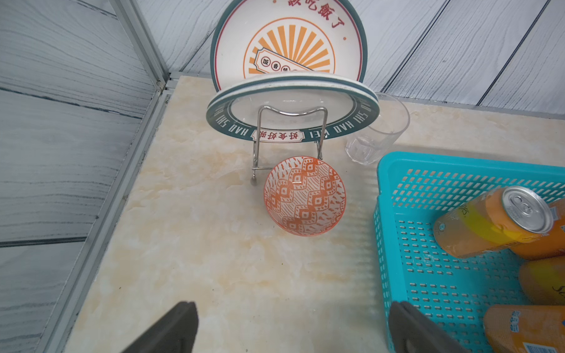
The surface at (103, 22) and the surface at (414, 186) are 0.54 m apart.
From the look of it, the surface at (140, 305) is 0.26 m from the camera.
The camera's distance to the surface at (133, 235) comes out to 0.30 m.
The camera's distance to the surface at (317, 186) comes out to 0.33 m.
The image puts the surface at (339, 126) at a depth of 0.30 m.
The vector from the surface at (317, 186) to the surface at (339, 126) has a length of 0.09 m.
The camera sees the surface at (452, 318) at a depth of 0.27 m.
Along the camera's viewing axis, the surface at (414, 186) is 0.30 m out.
